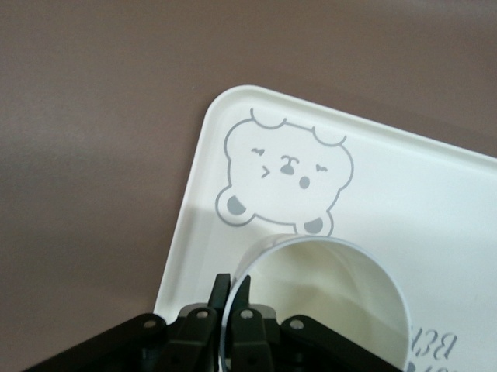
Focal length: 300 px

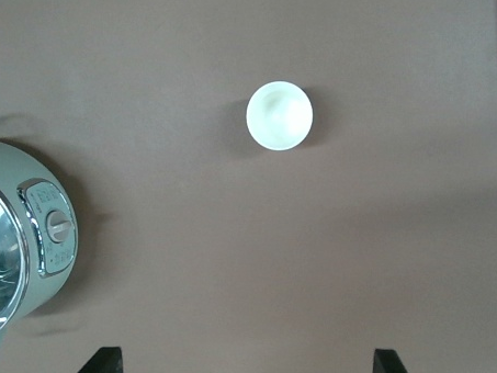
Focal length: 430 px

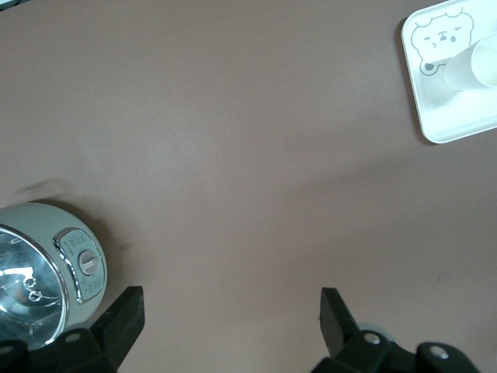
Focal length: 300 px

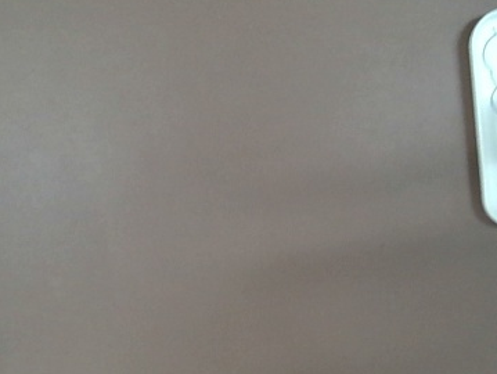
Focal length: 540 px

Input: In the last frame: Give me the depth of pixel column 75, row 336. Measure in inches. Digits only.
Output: 21.0
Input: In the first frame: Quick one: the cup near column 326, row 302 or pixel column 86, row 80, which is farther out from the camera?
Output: pixel column 86, row 80
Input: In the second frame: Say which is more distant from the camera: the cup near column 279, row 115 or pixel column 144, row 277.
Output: pixel column 144, row 277
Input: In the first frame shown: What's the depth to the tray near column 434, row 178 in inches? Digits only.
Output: 9.5
